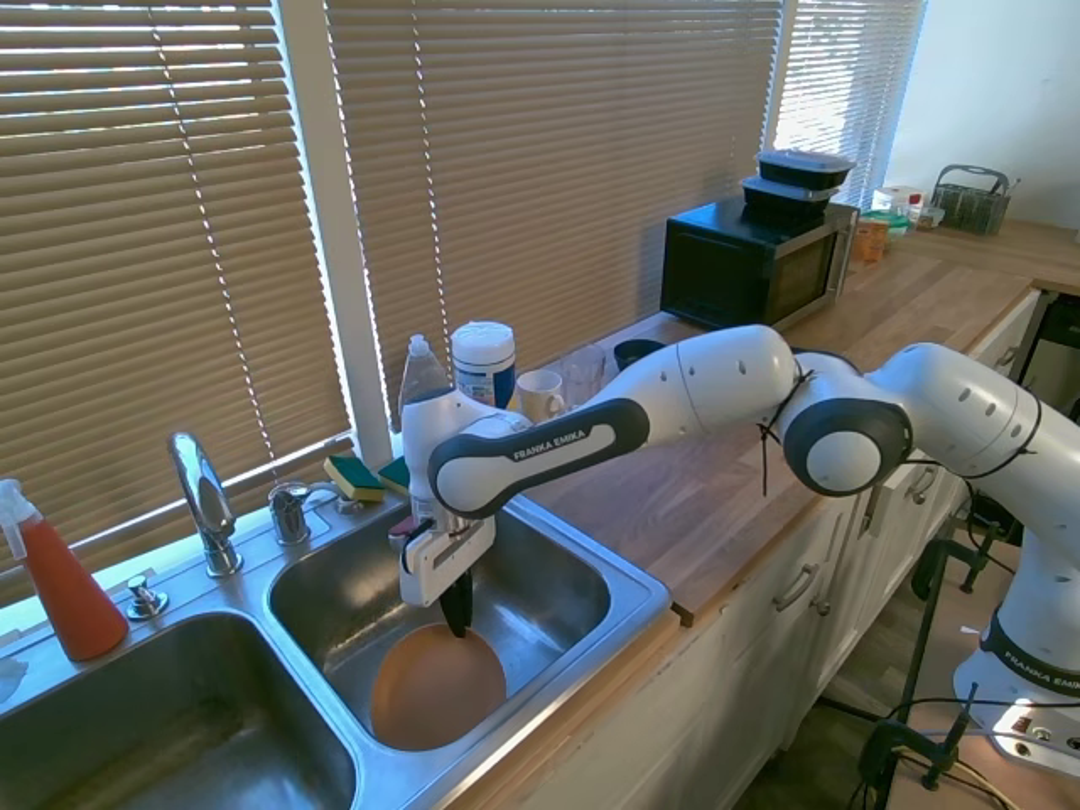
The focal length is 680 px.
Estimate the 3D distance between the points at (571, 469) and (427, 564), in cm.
24.2
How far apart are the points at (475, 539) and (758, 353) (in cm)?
47.3
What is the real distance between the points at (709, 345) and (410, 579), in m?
0.460
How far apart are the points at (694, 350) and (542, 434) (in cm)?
19.1
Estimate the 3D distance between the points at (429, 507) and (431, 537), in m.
0.039
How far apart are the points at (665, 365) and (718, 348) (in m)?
0.059
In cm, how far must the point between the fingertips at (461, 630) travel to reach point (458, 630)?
1.2
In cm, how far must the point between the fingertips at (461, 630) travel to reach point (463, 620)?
2.7
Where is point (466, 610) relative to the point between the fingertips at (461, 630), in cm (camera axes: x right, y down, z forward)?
0.8, -3.2, -1.0
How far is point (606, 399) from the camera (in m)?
0.742
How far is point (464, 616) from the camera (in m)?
0.954
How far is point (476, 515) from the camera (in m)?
0.773
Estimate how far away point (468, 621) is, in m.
0.963
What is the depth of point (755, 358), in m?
0.718
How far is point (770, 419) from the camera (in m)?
0.764
